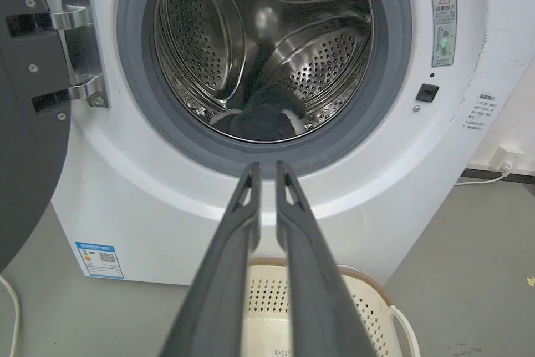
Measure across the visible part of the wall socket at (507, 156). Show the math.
Real size ≈ 10.3 cm
Opposite edges: (498, 170), (515, 147)
Size in pixels = √((515 - 498)² + (170 - 147)²) = 29 px
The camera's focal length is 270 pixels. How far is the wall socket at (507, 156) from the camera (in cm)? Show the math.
Distance = focal length × real size / size in pixels = 270 × 10.3 / 29 = 95.9 cm
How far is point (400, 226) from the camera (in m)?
0.445
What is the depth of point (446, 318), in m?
0.595
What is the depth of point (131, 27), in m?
0.291
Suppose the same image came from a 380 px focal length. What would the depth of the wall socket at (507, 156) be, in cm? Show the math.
Distance = focal length × real size / size in pixels = 380 × 10.3 / 29 = 135.0 cm
